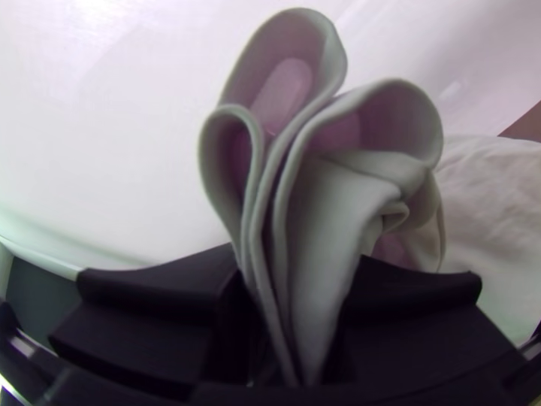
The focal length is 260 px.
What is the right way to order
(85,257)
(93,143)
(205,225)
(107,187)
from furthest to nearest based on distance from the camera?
1. (85,257)
2. (205,225)
3. (107,187)
4. (93,143)

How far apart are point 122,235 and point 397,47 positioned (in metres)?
0.735

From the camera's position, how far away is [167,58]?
0.236 meters

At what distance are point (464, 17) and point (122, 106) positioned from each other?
440 millimetres

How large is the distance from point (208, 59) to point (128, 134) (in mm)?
171

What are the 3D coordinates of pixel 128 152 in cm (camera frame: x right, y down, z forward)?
(-22.2, -7.3, 35.4)

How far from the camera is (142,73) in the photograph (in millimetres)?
248

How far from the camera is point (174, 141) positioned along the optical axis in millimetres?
340

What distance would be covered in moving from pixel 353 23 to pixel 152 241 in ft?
2.178

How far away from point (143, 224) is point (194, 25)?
1.574ft

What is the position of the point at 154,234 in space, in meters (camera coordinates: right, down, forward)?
(-0.293, 0.085, 0.606)

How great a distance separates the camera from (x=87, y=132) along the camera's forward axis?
316 mm

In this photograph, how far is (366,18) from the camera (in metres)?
0.199

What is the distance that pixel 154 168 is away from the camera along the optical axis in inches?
15.28

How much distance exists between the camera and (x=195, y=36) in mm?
218

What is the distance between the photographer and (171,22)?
7.98 inches

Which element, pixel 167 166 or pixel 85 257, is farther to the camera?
pixel 85 257

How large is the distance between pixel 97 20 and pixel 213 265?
0.304 metres

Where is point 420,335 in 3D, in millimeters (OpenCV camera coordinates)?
(25, 24, 35)

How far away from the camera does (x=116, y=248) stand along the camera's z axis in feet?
2.342

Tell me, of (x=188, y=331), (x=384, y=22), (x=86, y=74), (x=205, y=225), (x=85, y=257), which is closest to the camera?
(x=188, y=331)

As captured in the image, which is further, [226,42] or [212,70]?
[212,70]
